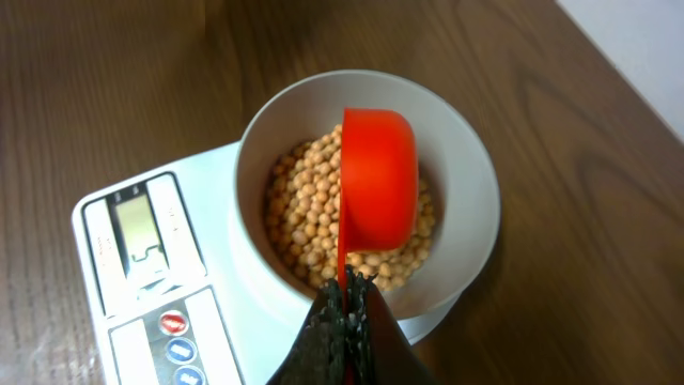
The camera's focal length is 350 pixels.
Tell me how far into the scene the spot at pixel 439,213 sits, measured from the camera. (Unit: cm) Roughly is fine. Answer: I'd estimate 19 cm.
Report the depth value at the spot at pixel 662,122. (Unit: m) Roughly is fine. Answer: Close to 0.32 m.
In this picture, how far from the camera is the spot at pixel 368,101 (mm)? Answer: 189 mm.
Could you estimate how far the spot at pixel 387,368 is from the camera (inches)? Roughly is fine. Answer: It's roughly 2 in from the lens.
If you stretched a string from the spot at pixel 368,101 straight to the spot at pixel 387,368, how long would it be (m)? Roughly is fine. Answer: I get 0.15 m.
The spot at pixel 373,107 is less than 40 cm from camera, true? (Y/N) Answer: Y
